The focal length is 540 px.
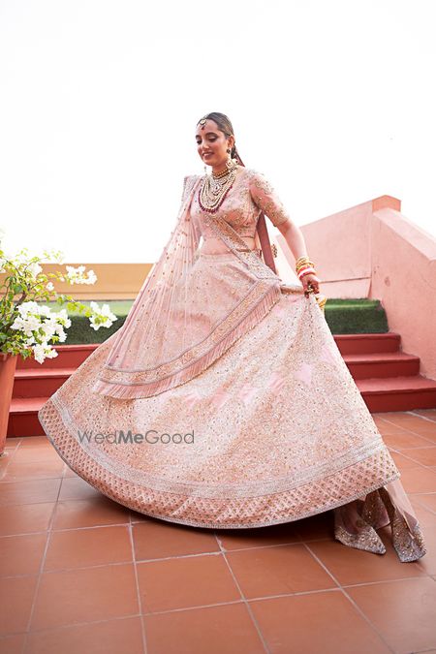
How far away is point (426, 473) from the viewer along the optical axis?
256 cm

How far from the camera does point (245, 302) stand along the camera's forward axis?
2168mm

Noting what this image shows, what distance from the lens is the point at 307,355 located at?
76.9 inches

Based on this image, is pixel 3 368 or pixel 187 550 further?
pixel 3 368

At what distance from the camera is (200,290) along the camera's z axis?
228 cm

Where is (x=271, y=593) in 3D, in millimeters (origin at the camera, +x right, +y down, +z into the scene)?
(152, 755, 1521)

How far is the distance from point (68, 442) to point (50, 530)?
1.21ft

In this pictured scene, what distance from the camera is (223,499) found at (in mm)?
1850

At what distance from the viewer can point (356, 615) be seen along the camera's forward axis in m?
1.41

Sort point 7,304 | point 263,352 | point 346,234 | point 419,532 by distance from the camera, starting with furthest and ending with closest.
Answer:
point 346,234 → point 7,304 → point 263,352 → point 419,532

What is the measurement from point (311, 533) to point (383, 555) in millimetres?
268

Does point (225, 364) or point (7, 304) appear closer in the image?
point (225, 364)

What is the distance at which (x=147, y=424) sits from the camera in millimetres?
2086

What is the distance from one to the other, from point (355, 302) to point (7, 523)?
3.67m

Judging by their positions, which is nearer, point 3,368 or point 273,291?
point 273,291

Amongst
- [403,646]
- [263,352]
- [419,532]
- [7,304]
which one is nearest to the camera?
[403,646]

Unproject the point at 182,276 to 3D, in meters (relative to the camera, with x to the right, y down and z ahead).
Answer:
(-0.15, -0.22, 2.35)

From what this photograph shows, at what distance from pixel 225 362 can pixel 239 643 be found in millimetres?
1025

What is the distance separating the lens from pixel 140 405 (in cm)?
216

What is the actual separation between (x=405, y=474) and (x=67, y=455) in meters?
1.56

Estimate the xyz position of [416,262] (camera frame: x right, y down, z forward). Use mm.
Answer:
(1590, -521, 4305)

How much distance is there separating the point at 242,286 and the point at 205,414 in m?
0.55

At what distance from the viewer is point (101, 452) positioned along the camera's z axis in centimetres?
214
